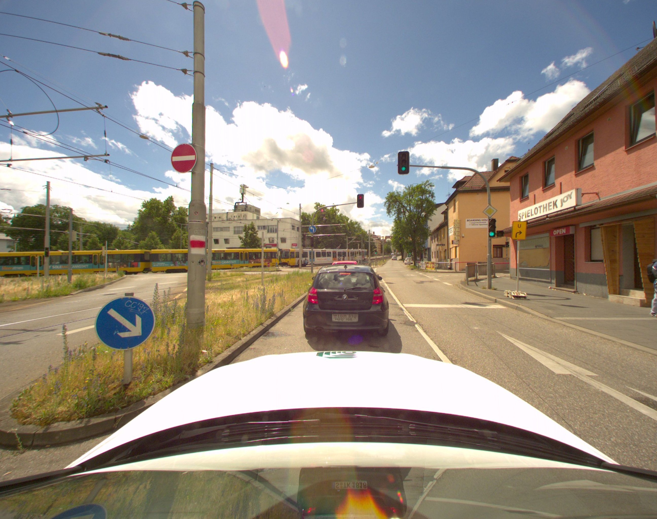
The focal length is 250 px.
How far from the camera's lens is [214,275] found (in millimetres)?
21045

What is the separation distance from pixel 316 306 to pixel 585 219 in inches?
425

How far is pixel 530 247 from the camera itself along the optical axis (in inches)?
521

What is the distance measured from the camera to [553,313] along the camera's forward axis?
250 inches

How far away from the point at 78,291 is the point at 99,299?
365 centimetres

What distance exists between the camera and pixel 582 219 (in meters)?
9.09

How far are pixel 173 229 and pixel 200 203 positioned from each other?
247 ft

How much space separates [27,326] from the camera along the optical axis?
19.5 feet

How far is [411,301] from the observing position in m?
8.80

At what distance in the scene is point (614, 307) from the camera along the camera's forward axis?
683 centimetres

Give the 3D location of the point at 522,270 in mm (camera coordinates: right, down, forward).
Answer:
(10766, 711, 13973)

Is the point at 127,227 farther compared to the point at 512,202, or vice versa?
the point at 127,227

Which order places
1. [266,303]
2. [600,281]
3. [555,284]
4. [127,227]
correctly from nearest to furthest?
1. [266,303]
2. [600,281]
3. [555,284]
4. [127,227]

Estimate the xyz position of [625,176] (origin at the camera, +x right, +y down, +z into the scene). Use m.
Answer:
(9.27, -2.54, 7.79)

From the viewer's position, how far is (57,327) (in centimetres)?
590

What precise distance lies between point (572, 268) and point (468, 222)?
16.3 m

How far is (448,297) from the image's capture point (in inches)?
376

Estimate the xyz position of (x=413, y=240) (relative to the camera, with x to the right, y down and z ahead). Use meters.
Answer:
(12.02, -2.64, 36.87)

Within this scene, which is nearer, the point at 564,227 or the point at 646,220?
the point at 646,220

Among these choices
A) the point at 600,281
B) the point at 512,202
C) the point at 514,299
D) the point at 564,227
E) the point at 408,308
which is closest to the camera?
the point at 408,308

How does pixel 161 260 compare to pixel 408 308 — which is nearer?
pixel 408 308

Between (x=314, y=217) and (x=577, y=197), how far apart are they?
71.4 meters

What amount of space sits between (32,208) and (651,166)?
103 metres
